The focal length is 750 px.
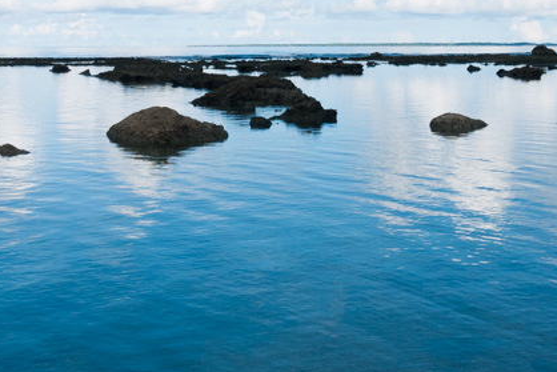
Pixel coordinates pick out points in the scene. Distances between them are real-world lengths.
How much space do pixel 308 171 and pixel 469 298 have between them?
49.6ft

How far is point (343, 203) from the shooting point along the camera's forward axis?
75.9 feet

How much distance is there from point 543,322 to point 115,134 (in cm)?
2856

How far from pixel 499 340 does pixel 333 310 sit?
114 inches

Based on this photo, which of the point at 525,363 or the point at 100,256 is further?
the point at 100,256

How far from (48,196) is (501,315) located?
616 inches

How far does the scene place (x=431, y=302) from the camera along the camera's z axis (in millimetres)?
14108

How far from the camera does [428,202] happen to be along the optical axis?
2333 centimetres

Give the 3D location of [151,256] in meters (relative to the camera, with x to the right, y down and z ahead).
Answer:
(-2.90, 1.58, 17.09)

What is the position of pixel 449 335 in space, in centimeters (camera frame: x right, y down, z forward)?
(276, 239, 1248)

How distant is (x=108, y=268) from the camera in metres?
16.1

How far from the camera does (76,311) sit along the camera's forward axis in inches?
534

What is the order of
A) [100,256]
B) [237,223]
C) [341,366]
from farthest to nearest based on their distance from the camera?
[237,223]
[100,256]
[341,366]

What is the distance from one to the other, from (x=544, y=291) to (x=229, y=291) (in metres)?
5.99

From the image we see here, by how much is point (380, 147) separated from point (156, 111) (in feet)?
37.4

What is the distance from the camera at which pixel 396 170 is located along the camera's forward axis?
29.5 m

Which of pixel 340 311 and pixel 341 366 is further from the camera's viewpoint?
pixel 340 311

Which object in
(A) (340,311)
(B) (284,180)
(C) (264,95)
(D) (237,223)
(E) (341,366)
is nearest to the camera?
(E) (341,366)

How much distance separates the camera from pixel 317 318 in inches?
522

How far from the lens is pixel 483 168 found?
97.2 ft

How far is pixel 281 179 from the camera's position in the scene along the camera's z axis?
89.3 feet

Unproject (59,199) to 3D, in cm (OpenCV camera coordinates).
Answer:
(-694, 41, 2361)
